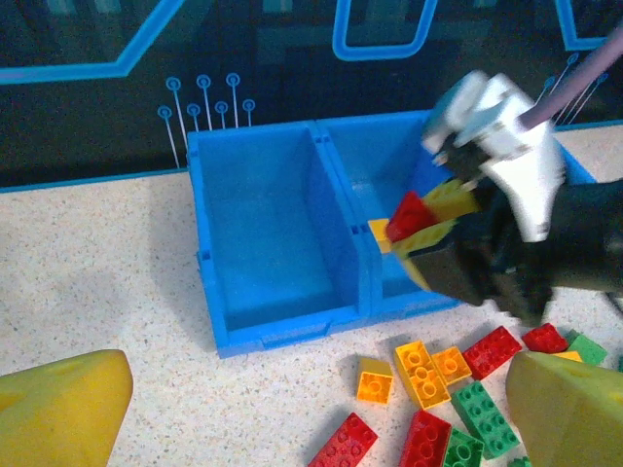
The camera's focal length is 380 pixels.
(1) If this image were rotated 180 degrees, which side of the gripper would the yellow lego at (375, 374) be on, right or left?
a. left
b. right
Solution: a.
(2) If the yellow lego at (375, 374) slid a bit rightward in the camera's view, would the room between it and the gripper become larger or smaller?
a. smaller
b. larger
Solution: b.
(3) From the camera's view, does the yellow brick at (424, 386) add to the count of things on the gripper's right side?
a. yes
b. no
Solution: a.
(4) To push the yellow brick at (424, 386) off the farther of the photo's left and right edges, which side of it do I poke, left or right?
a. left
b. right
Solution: b.
